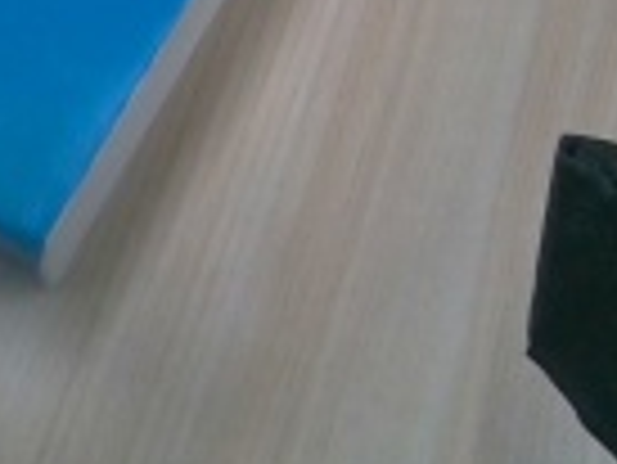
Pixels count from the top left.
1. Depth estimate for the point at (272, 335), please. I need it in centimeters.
It's 15.0 centimeters away.
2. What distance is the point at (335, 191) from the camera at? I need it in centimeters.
Estimated at 15.9 centimeters.
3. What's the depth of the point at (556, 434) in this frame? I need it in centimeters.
The camera is 15.6 centimeters from the point at (556, 434).
